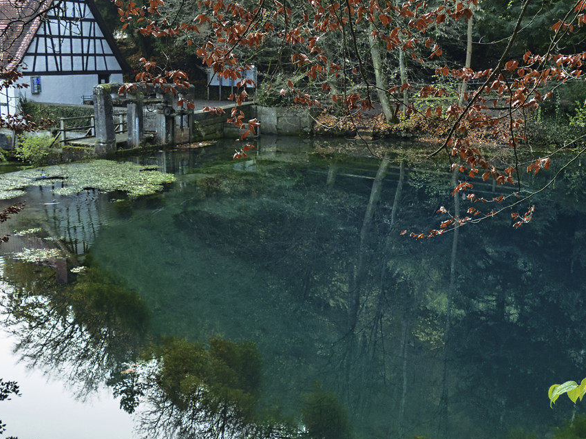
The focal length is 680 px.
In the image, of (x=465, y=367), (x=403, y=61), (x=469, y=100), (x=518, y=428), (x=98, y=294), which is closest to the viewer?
(x=469, y=100)

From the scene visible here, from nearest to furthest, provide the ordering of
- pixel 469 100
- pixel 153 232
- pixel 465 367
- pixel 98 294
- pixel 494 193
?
pixel 469 100, pixel 465 367, pixel 98 294, pixel 153 232, pixel 494 193

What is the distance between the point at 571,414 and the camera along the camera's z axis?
834 centimetres

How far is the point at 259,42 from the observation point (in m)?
4.41

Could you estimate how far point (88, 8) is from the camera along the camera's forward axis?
89.2 feet

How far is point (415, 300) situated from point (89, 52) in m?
20.4

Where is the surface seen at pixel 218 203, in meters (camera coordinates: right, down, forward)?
(-1.93, -0.41, 17.74)

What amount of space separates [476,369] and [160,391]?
175 inches

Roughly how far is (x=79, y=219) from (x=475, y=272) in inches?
351

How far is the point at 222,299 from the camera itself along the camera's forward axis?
38.0ft

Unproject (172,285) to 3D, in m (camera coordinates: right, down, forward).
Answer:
(-2.15, 1.18, 12.11)

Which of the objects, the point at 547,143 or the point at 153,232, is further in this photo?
the point at 547,143

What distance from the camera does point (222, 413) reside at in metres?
8.19

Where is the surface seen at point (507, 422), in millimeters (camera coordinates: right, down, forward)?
(2653, 2522, 8209)

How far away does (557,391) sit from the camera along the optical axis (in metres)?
2.80

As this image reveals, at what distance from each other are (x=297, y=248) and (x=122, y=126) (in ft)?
42.1

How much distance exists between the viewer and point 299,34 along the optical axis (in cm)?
487

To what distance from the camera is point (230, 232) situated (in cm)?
1529

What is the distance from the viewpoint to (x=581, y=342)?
10301 mm

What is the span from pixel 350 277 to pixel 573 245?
18.4 feet

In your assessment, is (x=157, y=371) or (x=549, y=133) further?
(x=549, y=133)

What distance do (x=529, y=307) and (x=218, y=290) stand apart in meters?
5.45

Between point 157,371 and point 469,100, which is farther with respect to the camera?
point 157,371
